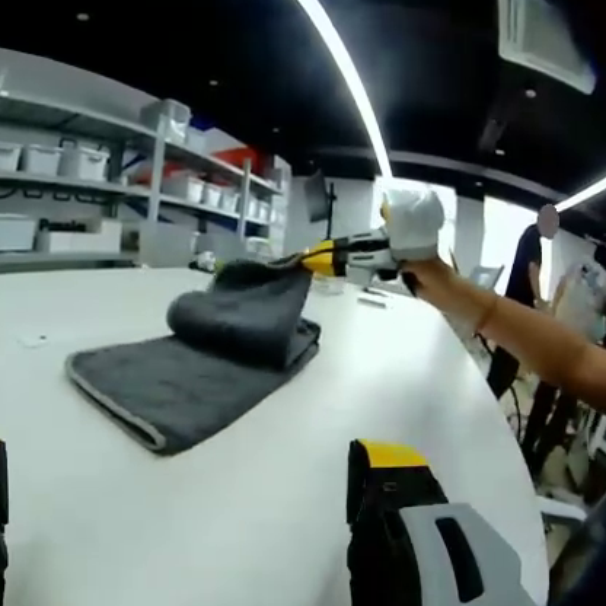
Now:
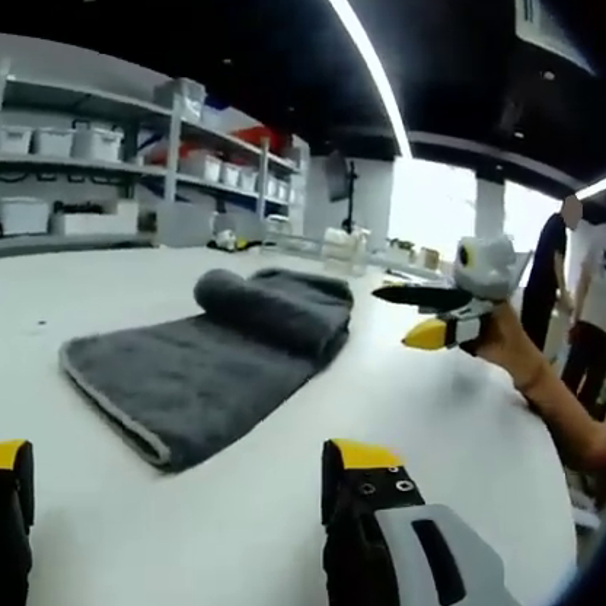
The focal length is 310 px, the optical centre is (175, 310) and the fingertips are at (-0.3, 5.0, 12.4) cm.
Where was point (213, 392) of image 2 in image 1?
[200, 394]
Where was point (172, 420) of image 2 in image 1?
[167, 416]
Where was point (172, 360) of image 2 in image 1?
[164, 370]
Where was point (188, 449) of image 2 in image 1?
[181, 437]
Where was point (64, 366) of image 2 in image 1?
[70, 375]
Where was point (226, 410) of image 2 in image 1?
[211, 407]
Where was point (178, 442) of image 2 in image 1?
[172, 432]
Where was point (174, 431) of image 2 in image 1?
[168, 424]
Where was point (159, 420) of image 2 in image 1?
[156, 415]
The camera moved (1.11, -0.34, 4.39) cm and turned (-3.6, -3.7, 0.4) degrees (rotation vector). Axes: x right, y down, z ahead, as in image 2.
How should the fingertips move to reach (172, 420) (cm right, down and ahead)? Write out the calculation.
Same point in image 1: (167, 416)
Lens distortion: small
Corrected for the turn = (167, 416) rotated by (3.6, 3.7, -0.4) degrees = (188, 395)
Disparity in y = 395 - 420 = -25 px
Pixels from centre = 395 - 310 = 85 px
Depth = (focal length × move down - pixels from centre × move ahead) / disparity = (310 × (-0.34) - 85 × 4.39) / (-25) = (-105.4 - 373.15) / (-25) = -478.55 / (-25) = 19.1 cm
Right of the camera ≈ -0.2 cm
Down from the camera ≈ 7.1 cm
From the fingertips = (right, down, depth) - fingertips = (-0.2, 7.1, 19.1) - (-0.3, 5.0, 12.4) = (0.1, 2.1, 6.7) cm
Would the fingertips close on that exact spot? no
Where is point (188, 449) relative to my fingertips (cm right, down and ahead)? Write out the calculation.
Same point in image 1: (181, 437)
Lens distortion: small
Corrected for the turn = (181, 437) rotated by (3.6, 3.7, -0.4) degrees = (202, 415)
Disparity in y = 415 - 449 = -34 px
Pixels from centre = 415 - 310 = 105 px
Depth = (focal length × move down - pixels from centre × move ahead) / disparity = (310 × (-0.34) - 105 × 4.39) / (-34) = (-105.4 - 460.95) / (-34) = -566.35 / (-34) = 16.7 cm
Right of the camera ≈ 0.7 cm
Down from the camera ≈ 8.0 cm
From the fingertips = (right, down, depth) - fingertips = (0.7, 8.0, 16.7) - (-0.3, 5.0, 12.4) = (1.0, 3.0, 4.3) cm
Would the fingertips close on that exact spot? no
